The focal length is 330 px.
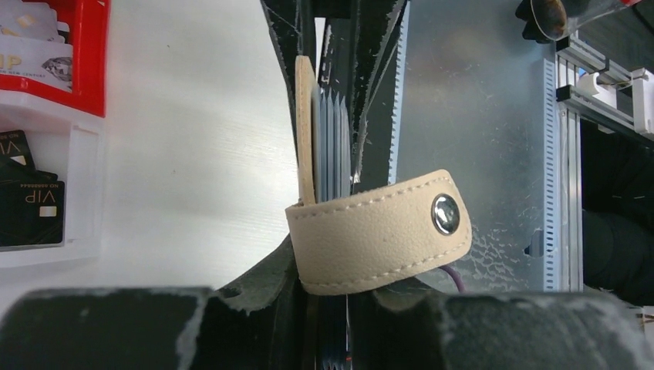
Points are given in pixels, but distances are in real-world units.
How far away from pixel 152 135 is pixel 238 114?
0.301 ft

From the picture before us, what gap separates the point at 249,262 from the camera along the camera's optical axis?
0.364 meters

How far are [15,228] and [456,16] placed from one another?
63.6 centimetres

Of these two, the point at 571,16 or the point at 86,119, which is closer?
the point at 86,119

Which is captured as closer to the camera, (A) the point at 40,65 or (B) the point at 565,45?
(A) the point at 40,65

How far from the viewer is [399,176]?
0.466 m

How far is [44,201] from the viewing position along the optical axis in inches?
11.00

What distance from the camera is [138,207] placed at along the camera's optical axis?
322mm

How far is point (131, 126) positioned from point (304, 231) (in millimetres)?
321

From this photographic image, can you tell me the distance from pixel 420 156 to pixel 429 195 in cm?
42.8

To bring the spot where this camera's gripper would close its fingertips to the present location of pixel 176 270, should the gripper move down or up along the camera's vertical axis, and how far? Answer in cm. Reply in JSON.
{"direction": "down", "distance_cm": 6.6}

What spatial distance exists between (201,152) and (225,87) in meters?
0.080

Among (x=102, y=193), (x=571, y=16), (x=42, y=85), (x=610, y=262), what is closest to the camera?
(x=42, y=85)

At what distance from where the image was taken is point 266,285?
80 mm

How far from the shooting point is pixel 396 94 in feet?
1.573

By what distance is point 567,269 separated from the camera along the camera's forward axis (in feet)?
2.032

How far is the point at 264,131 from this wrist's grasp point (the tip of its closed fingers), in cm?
26.4

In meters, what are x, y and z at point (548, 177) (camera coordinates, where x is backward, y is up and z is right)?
(-0.626, 0.016, 0.409)

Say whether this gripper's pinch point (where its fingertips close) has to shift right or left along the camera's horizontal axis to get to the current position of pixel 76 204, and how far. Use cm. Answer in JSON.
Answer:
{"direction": "left", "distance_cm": 20.6}

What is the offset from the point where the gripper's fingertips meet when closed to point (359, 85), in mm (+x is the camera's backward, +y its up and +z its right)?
(22, 57, 12)

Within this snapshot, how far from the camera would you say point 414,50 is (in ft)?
1.661

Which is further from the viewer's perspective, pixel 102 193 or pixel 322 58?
pixel 322 58

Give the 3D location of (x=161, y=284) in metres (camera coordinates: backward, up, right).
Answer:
(-0.323, -0.096, -0.167)

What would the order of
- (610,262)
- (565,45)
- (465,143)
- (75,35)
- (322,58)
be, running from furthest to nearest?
(610,262), (565,45), (465,143), (322,58), (75,35)

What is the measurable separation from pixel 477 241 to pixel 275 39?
19.32 inches

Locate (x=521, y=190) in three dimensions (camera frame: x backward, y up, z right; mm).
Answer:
(-585, -7, 334)

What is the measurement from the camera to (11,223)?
269 millimetres
